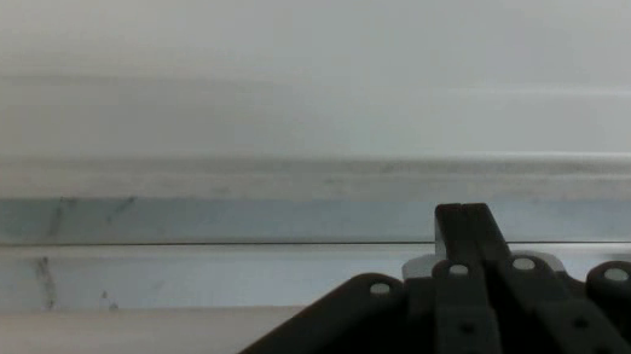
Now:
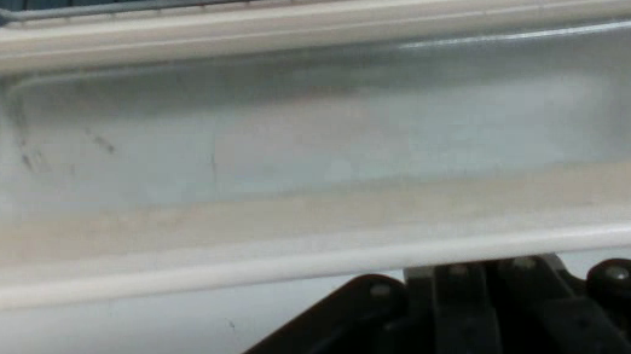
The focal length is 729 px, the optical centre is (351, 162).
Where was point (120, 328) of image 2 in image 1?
out of view
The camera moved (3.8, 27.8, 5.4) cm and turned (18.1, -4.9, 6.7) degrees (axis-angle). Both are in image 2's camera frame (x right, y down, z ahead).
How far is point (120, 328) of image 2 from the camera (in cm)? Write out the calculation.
Match in image 1: out of view, so can't triangulate
Depth by eye ≈ 34.4 cm
